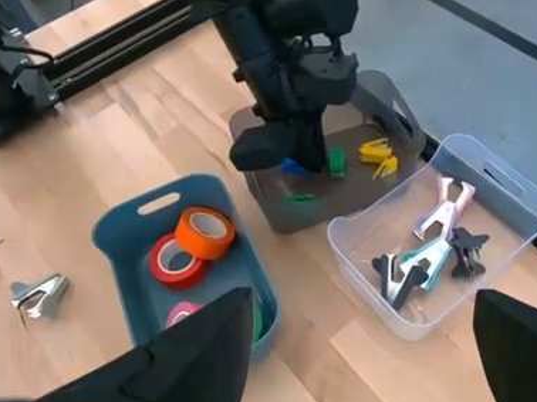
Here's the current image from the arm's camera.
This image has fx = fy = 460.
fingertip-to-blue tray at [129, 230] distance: 449 millimeters
